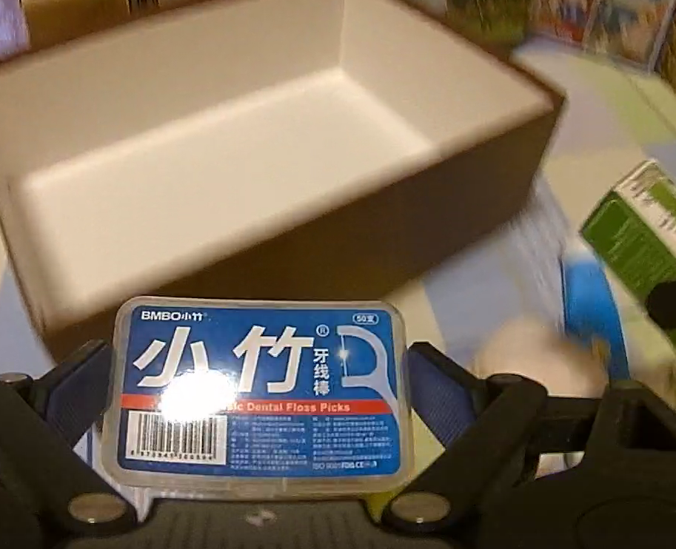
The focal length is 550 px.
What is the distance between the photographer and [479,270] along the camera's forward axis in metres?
0.392

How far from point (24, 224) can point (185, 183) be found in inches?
5.21

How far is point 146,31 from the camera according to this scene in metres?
0.376

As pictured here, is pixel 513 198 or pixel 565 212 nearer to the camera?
pixel 513 198

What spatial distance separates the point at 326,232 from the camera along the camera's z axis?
0.260 metres

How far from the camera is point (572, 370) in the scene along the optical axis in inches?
11.43

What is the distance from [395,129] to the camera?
1.592 ft

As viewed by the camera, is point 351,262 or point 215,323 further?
point 351,262

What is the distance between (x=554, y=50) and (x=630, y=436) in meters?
0.662

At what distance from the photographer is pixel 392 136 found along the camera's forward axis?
1.570 ft

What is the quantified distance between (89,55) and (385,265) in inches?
10.48

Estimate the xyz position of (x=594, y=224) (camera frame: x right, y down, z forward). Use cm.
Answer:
(11.0, -1.9, 21.7)

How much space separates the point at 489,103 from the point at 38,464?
39.9cm

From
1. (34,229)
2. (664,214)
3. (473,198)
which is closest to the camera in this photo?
(664,214)

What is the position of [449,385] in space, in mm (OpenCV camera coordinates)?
(26, 26, 125)

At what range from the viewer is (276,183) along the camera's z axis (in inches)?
16.79

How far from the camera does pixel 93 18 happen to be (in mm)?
388

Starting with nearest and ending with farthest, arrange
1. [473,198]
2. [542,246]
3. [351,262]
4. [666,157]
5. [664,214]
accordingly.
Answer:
[664,214]
[351,262]
[473,198]
[542,246]
[666,157]

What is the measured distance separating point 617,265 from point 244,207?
0.275 metres

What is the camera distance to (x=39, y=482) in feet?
0.205

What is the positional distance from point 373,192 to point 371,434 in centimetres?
14.8

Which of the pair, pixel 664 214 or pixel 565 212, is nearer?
pixel 664 214

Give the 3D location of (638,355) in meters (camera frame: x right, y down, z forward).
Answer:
(0.219, 0.063, 0.356)
